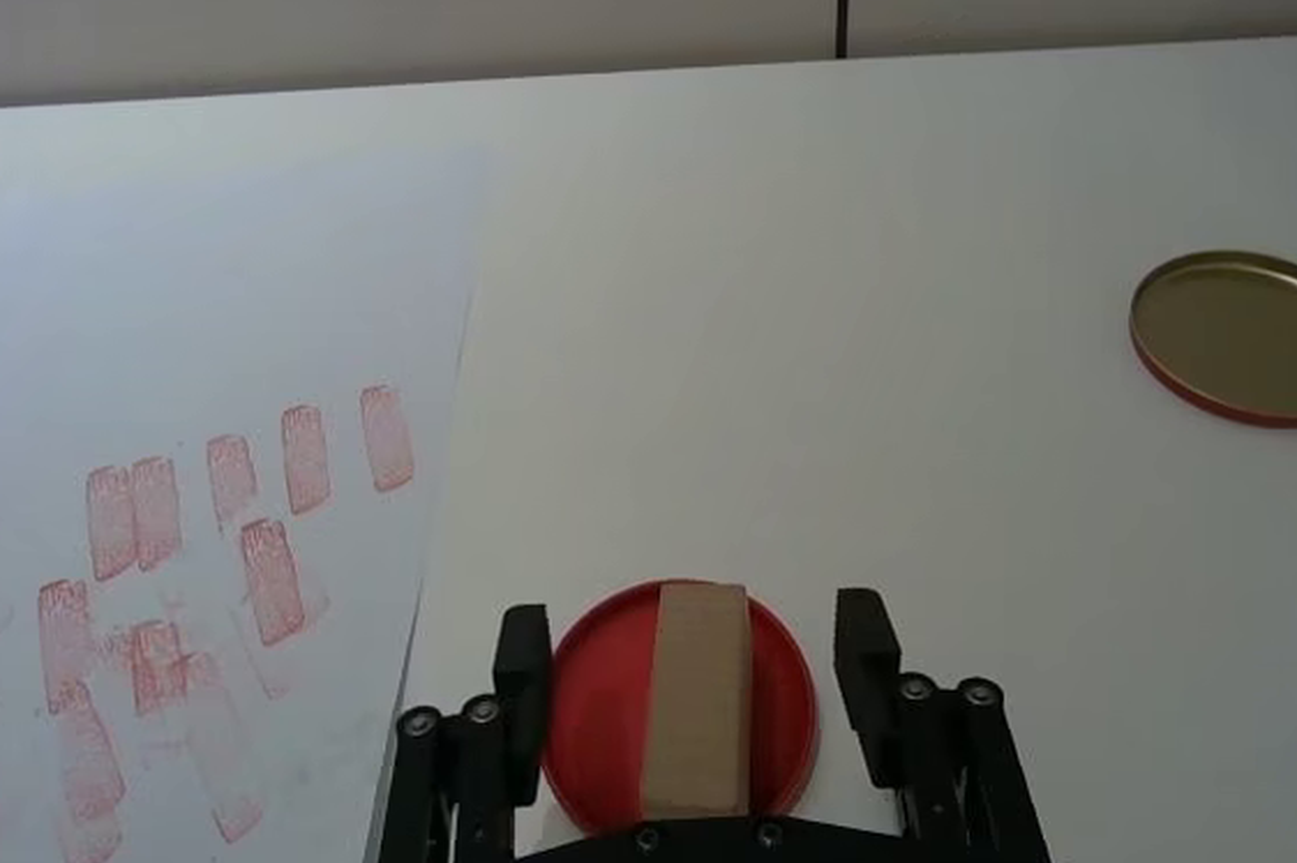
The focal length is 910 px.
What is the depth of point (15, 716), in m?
0.242
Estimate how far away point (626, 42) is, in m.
0.388
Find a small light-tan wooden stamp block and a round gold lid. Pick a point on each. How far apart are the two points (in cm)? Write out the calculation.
Small light-tan wooden stamp block: at (693, 700), depth ≈ 18.4 cm
Round gold lid: at (1256, 338), depth ≈ 27.7 cm
Difference across the image ≈ 19.3 cm
Depth difference = 27.7 − 18.4 = 9.3 cm
Straight-line distance = √(difference across the image² + depth difference²) = √(19.3² + 9.3²) = 21.4 cm
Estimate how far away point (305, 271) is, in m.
0.337
